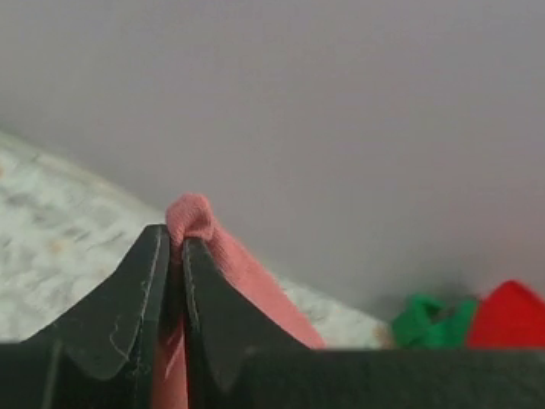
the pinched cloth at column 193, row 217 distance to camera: 14.8 cm
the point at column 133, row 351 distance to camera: 7.7 cm
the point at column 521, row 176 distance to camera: 77.2 cm
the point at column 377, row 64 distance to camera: 64.0 cm
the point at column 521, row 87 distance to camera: 68.0 cm
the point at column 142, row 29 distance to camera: 58.0 cm
